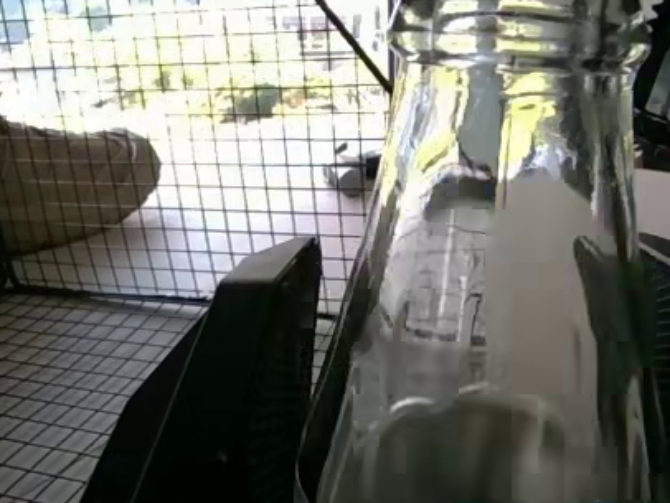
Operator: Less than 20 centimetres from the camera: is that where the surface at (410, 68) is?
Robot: Yes.
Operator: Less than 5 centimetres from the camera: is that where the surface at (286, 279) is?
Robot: No.
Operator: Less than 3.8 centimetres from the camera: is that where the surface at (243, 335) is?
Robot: No.
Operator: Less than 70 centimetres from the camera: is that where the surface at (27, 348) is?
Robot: Yes.
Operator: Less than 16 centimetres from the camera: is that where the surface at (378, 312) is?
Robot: Yes.
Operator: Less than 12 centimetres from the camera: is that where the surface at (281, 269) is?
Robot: Yes.
